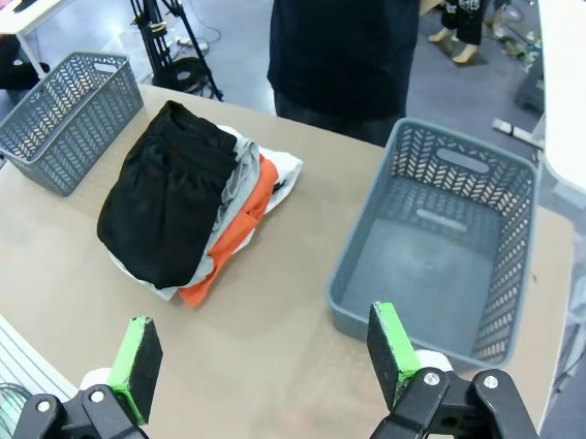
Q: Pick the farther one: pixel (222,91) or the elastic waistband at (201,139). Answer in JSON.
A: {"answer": "pixel (222,91)"}
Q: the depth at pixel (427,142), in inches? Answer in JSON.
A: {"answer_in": 20.8}
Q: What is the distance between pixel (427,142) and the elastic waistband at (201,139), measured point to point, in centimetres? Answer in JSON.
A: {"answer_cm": 32.3}
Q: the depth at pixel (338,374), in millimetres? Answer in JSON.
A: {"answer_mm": 467}
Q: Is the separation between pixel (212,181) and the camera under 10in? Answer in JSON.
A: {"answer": false}
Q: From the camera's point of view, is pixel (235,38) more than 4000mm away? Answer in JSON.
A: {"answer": false}
